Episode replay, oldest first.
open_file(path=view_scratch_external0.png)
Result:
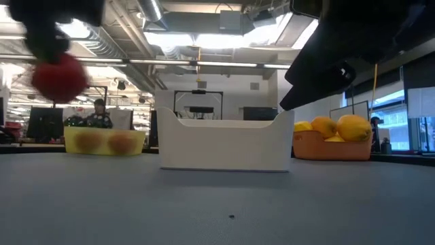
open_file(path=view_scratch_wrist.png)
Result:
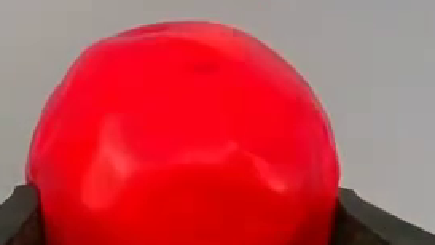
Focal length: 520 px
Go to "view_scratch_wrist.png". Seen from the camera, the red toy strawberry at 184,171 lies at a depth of 8.5 cm.
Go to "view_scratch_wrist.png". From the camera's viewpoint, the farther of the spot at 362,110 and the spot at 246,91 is the spot at 362,110.
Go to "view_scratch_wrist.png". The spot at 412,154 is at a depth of 27.1 cm.
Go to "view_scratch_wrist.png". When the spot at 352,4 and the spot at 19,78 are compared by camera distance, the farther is the spot at 352,4.
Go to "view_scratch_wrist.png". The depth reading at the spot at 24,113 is 21.4 cm.
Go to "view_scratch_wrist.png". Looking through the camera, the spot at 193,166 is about 8.5 cm away.
